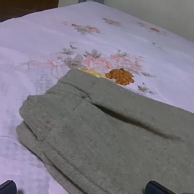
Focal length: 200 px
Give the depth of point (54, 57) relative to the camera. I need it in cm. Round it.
40 cm
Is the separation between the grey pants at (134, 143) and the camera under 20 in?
Yes
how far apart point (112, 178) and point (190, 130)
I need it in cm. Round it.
16 cm
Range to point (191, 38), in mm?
1576 mm
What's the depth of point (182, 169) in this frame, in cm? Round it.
20 cm
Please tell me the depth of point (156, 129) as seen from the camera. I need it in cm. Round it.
22 cm
